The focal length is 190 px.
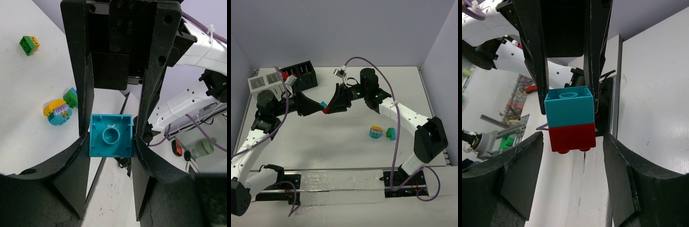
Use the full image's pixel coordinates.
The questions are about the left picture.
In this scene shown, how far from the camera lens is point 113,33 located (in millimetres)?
172

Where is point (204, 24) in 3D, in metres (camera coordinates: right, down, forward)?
(0.315, -0.305, 0.624)

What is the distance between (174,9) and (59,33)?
0.68 meters

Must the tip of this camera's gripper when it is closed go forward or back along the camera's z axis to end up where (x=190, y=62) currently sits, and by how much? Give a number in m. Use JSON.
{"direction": "forward", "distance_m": 0.178}

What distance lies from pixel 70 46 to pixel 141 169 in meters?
0.13

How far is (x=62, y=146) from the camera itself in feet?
1.60

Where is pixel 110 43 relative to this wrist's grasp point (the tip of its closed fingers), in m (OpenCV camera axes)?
(-0.001, -0.087, 0.031)

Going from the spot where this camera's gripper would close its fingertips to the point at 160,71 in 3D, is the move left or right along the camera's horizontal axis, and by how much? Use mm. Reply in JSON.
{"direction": "right", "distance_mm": 43}

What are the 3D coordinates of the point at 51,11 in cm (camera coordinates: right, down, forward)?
(-24.9, -40.7, 74.5)

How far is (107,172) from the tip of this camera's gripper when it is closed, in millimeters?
427

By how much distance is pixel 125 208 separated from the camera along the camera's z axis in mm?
533

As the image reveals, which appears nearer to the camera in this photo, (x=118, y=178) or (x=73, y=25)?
(x=73, y=25)

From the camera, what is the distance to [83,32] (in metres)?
0.16

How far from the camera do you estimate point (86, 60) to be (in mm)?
167

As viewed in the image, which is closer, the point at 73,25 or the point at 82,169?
the point at 82,169

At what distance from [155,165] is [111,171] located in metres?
0.50

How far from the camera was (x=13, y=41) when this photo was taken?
1.770ft

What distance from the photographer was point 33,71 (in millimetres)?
539

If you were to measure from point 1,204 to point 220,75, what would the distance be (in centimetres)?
48.2

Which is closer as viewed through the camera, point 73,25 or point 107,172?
point 73,25

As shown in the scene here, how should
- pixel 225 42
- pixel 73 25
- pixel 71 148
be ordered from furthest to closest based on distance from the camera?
pixel 225 42 → pixel 73 25 → pixel 71 148

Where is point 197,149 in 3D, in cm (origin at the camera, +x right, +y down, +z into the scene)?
(49.1, 21.3, 106.9)

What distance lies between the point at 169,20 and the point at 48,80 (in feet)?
1.58

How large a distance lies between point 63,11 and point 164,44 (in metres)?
0.09

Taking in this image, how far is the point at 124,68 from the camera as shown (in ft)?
0.66

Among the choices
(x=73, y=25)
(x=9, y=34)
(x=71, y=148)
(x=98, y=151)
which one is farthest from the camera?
(x=9, y=34)

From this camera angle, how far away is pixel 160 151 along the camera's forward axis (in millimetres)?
842
